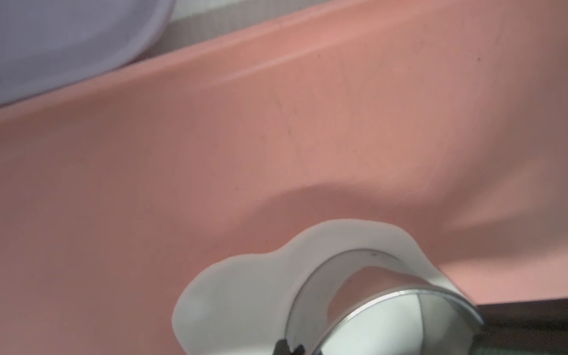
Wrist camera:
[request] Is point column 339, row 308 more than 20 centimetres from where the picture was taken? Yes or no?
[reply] No.
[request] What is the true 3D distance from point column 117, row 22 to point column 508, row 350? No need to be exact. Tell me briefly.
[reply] About 16 centimetres apart.
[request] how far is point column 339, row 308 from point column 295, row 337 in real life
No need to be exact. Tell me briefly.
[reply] Just about 2 centimetres.
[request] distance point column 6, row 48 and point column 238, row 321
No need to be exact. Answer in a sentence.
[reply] My estimate is 11 centimetres.
